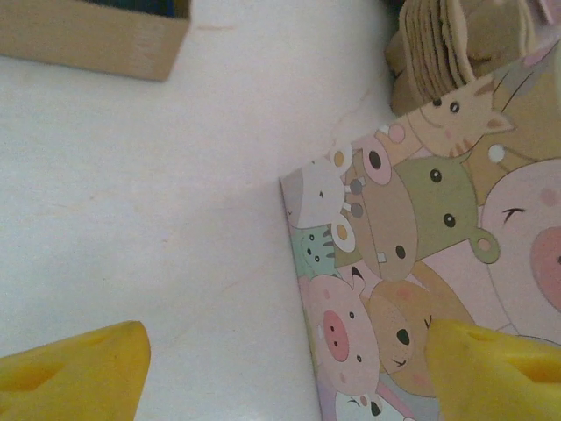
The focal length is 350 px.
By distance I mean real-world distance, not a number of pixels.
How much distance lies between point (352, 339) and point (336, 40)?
0.227 metres

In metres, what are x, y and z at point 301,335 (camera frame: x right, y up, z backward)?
(0.014, -0.083, -0.227)

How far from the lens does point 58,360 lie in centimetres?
7.1

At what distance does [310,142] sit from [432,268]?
0.141m

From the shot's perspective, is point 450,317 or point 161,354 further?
point 161,354

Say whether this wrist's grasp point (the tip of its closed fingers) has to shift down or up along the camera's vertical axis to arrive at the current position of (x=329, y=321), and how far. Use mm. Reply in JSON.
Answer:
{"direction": "down", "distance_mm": 30}

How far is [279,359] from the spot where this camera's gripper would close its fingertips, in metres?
0.137

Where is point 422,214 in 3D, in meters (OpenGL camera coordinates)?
(0.057, -0.002, -0.138)

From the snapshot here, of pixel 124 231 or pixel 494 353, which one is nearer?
pixel 494 353

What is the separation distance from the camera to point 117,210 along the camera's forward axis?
0.599 ft

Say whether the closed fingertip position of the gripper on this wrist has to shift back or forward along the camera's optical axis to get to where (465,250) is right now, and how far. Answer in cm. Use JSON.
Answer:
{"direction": "forward", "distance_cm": 3.1}

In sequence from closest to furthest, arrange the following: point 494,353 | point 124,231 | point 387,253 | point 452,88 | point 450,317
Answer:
point 494,353 < point 450,317 < point 387,253 < point 124,231 < point 452,88

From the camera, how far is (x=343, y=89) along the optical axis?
0.275 meters

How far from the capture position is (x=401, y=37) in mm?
278

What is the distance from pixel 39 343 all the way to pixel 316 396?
0.163m

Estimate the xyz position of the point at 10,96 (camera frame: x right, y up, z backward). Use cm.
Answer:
(-13.1, 5.5, -16.5)

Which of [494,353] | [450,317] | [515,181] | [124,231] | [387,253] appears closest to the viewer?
[494,353]

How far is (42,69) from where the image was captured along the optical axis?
174mm

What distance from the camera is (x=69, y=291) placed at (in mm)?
167

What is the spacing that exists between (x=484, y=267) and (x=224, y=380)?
5.99 inches

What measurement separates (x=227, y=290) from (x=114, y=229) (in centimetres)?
7.2

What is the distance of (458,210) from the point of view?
0.124m

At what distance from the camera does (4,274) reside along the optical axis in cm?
15.6

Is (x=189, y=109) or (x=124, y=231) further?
(x=189, y=109)

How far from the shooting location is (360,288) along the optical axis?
0.177 meters

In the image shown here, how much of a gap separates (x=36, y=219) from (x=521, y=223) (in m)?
0.201

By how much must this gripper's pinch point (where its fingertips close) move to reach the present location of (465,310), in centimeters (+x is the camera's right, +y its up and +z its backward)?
(6.7, -0.3, -3.4)
